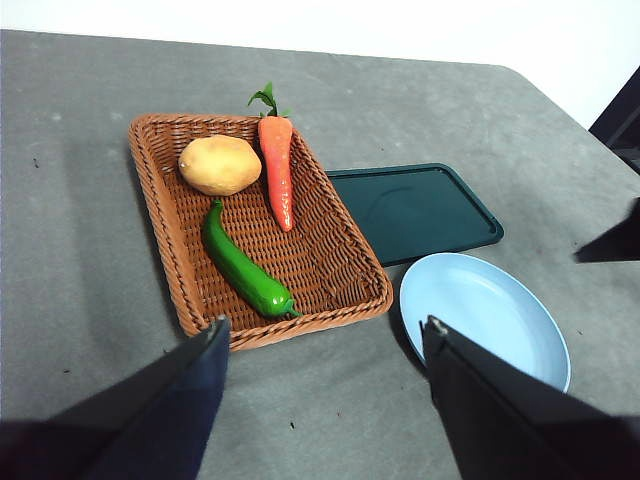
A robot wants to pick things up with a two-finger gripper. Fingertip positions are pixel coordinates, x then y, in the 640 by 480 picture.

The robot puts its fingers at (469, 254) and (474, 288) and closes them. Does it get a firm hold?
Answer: Yes

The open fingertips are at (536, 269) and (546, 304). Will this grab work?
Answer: No

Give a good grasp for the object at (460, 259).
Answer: [[473, 255], [484, 292]]

